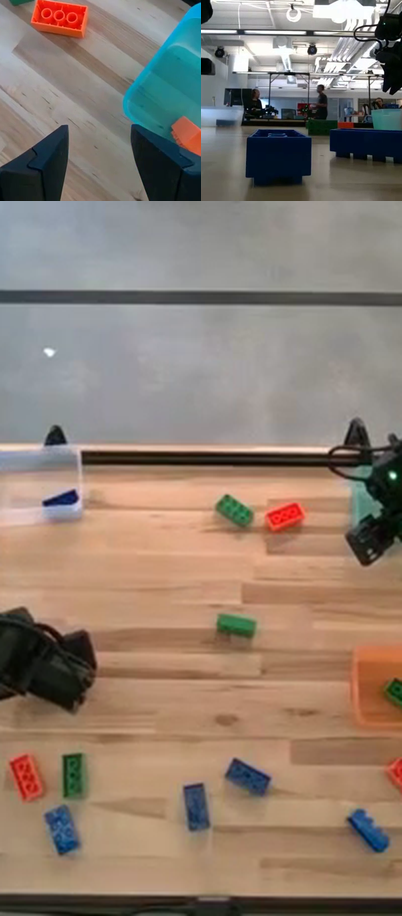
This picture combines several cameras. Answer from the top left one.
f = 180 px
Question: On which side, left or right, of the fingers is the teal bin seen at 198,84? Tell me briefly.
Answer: That's right.

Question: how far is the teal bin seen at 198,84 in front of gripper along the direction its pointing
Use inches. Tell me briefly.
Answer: 4.6 inches.

